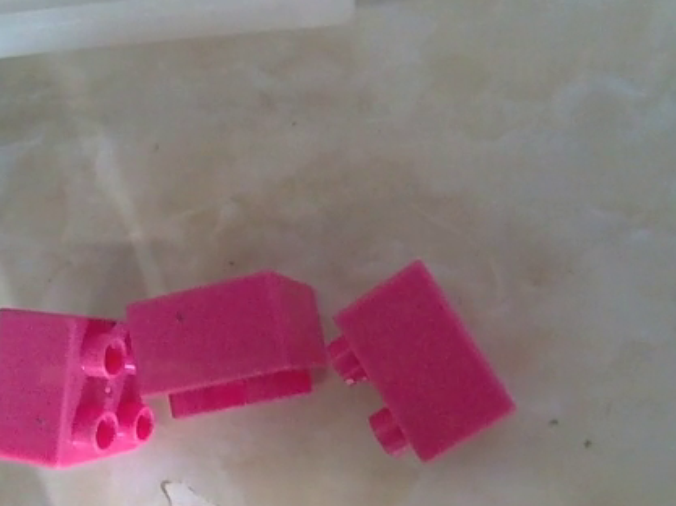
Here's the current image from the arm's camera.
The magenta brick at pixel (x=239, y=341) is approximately 2.5 centimeters in width.
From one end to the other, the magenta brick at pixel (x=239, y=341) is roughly 3.9 centimeters.
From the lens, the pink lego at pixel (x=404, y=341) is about 11.4 centimeters away.
